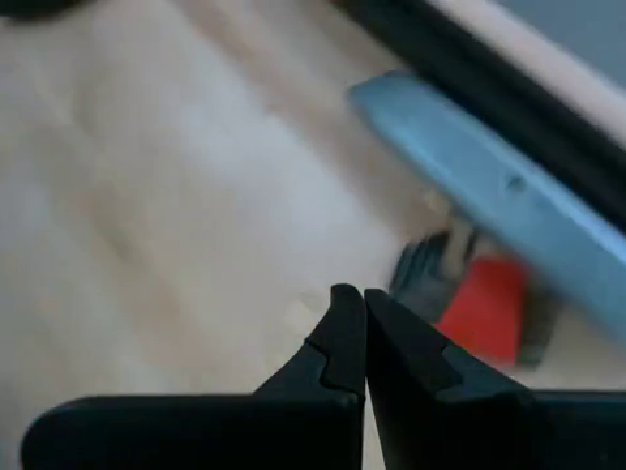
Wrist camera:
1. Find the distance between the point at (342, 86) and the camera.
approximately 19.5 cm
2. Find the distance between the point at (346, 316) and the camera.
approximately 8.6 cm
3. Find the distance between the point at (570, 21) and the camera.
approximately 16.2 cm
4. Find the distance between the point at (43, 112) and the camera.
approximately 26.3 cm
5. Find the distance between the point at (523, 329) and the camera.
approximately 15.0 cm
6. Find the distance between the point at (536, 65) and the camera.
approximately 15.4 cm
